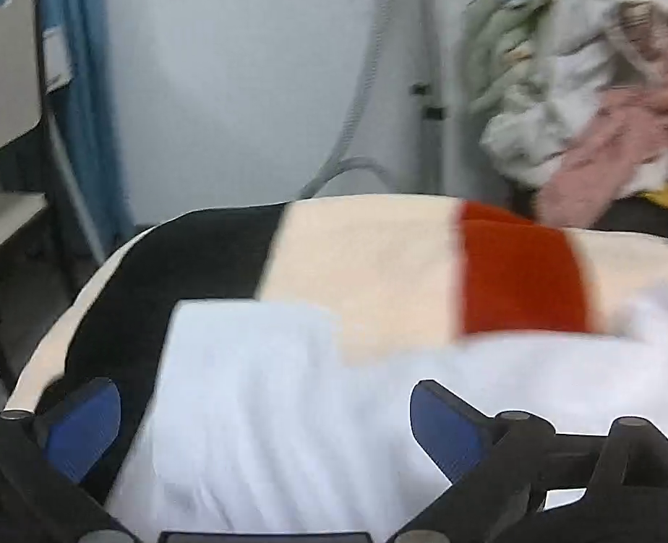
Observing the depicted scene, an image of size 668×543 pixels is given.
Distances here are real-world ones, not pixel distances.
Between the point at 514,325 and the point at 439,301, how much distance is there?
0.043 meters

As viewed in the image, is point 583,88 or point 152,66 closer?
point 583,88

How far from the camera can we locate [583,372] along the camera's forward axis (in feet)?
0.730

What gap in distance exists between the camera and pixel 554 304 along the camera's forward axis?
0.283 metres

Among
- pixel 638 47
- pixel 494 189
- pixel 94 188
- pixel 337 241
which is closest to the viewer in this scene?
pixel 337 241

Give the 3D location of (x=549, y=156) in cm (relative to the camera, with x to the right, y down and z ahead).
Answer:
(37.9, -19.5, 87.4)

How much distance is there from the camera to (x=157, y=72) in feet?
4.578

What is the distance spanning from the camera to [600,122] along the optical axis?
81.6cm

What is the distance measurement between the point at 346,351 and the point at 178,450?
95 millimetres

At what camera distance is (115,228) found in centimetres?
160.4

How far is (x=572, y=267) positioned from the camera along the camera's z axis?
31.0 cm

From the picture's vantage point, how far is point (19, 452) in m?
0.075

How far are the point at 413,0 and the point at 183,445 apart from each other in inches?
43.32

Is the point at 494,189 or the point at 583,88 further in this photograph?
the point at 494,189

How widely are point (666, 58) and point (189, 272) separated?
857 millimetres

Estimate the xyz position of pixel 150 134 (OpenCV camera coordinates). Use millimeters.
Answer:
(-533, -402, 1484)

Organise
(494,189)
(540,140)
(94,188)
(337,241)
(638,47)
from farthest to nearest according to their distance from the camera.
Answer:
(94,188), (494,189), (540,140), (638,47), (337,241)

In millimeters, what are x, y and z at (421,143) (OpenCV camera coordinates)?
(205, -290, 1206)

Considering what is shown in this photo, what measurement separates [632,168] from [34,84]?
116.2 cm

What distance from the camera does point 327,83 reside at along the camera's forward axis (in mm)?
1343

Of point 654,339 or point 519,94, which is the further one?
point 519,94

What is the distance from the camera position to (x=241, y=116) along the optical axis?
1.418 metres

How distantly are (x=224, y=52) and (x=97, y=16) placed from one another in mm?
392
